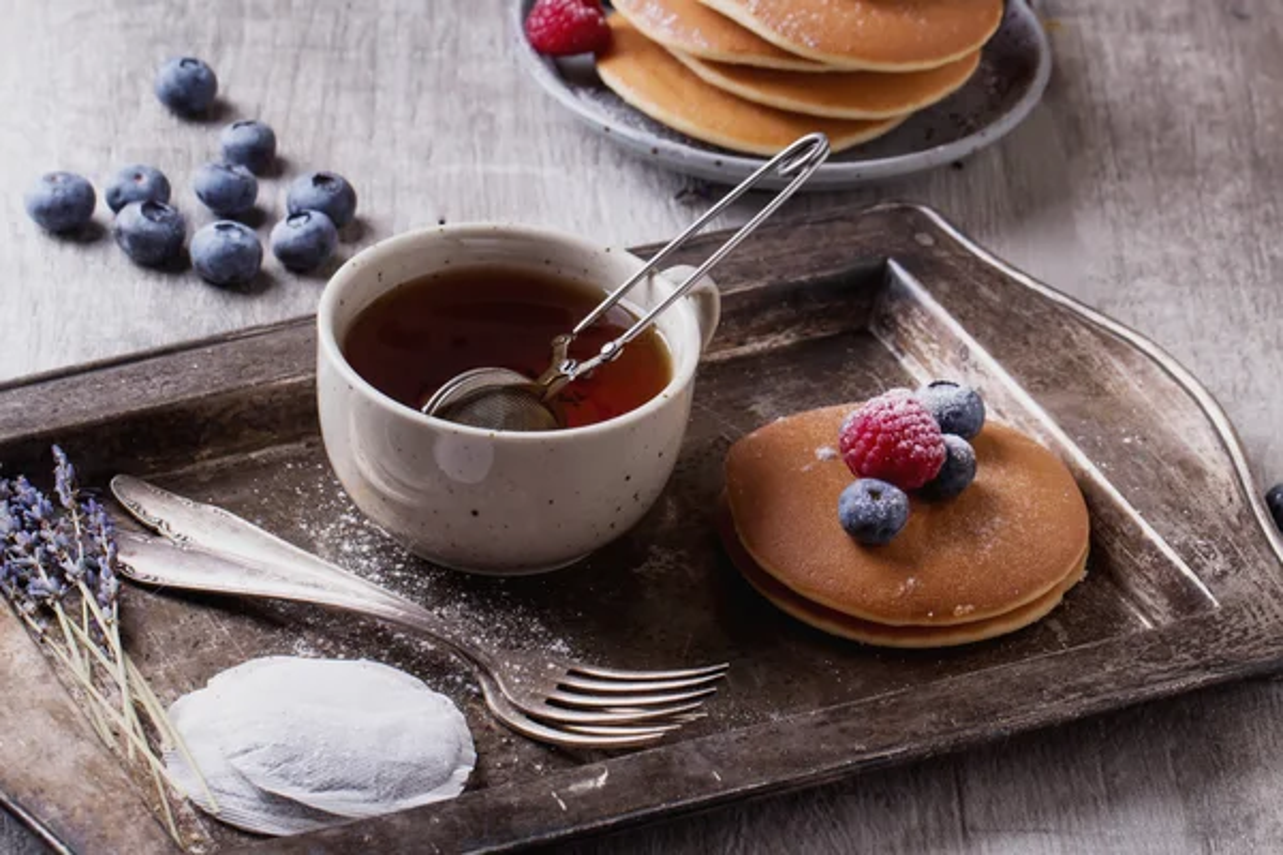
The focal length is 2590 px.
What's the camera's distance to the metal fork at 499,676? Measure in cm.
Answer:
around 62.5 centimetres
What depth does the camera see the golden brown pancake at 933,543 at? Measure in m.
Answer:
around 0.657 metres
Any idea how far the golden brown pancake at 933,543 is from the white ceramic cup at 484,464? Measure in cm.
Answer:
around 12.1 centimetres
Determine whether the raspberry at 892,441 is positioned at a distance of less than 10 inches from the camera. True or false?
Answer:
false
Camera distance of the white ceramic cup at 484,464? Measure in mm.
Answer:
around 617 millimetres
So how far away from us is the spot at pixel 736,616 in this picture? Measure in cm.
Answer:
around 65.3 centimetres
